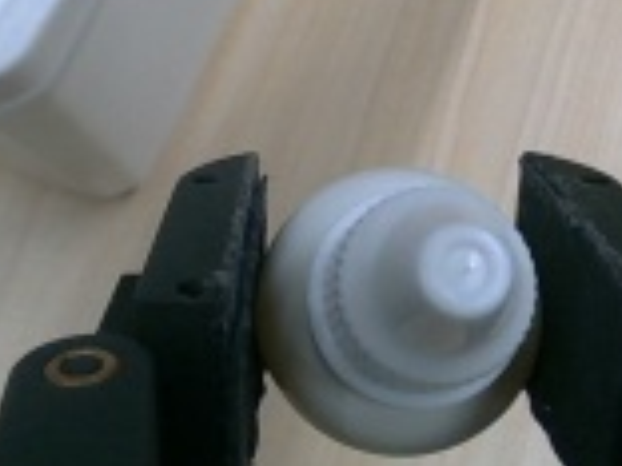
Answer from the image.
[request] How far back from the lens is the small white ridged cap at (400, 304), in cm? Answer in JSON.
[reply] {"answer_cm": 8.0}
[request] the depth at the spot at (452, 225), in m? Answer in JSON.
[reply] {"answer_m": 0.080}
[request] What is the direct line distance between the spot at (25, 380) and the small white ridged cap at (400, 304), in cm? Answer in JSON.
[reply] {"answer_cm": 3.3}
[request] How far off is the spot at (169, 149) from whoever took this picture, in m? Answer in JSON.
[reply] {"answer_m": 0.259}
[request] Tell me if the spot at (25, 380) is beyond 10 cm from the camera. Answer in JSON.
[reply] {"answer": false}
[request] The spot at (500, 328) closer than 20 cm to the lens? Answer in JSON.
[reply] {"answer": true}
